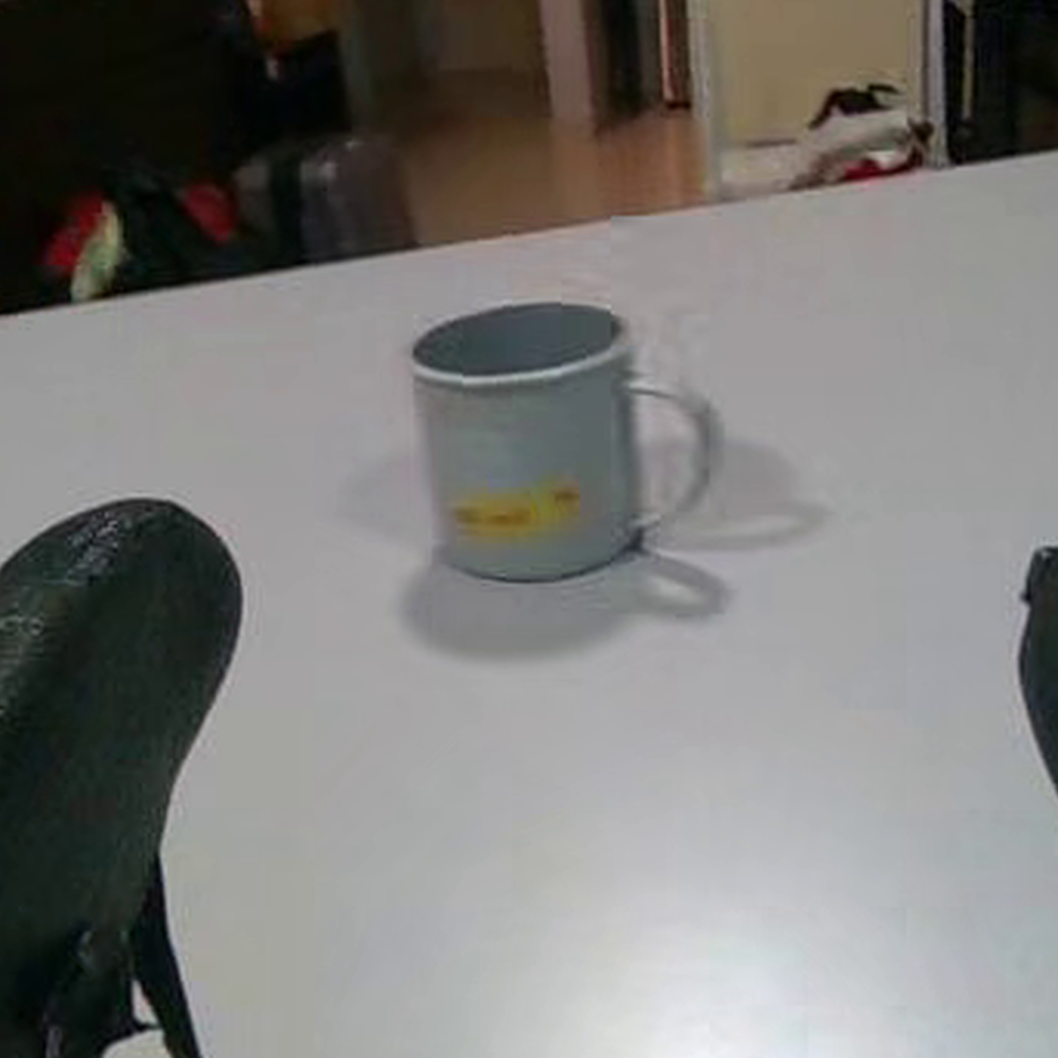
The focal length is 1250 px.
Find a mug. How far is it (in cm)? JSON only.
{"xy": [529, 442], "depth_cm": 38.7}
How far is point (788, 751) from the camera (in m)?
0.338
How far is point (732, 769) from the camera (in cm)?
33.4
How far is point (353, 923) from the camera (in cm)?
29.8
